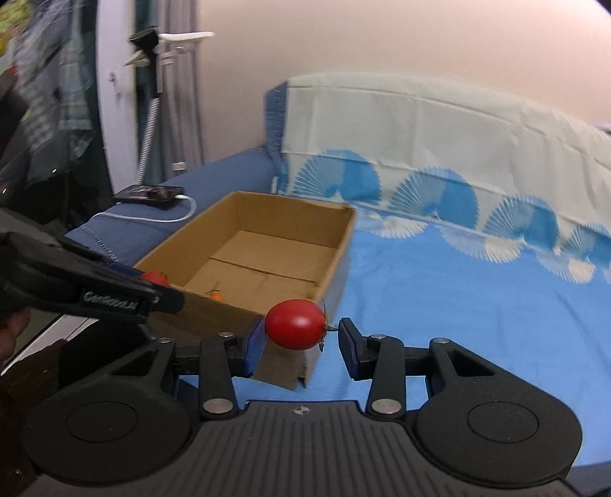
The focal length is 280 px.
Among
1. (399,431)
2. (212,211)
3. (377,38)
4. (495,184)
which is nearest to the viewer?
(399,431)

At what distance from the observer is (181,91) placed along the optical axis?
94.7cm

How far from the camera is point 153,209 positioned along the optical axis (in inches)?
19.60

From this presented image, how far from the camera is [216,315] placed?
343mm

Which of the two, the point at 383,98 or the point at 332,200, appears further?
the point at 332,200

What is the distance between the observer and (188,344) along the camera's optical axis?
40.1cm

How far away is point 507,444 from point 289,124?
92.4cm

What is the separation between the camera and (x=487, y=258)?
0.631 metres

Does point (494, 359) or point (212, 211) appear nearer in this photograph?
point (494, 359)

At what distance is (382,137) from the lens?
0.751 meters

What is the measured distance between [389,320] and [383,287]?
0.094 metres

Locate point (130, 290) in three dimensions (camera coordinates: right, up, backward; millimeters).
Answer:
(-91, -18, -131)

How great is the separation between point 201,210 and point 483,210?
0.751 metres

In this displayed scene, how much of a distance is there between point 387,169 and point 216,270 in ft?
1.792

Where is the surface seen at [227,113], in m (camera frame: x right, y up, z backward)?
(-0.327, 0.614, -1.092)

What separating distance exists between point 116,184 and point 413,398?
4.401ft

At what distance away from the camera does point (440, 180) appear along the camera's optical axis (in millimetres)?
729

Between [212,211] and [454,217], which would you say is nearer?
[212,211]

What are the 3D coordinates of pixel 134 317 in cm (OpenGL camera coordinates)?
(-9.4, -3.4, -13.8)

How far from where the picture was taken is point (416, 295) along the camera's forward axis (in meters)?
0.534

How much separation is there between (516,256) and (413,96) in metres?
0.533

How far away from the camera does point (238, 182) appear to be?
0.708 m

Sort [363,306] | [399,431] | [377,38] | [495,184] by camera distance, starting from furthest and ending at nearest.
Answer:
[377,38], [495,184], [363,306], [399,431]
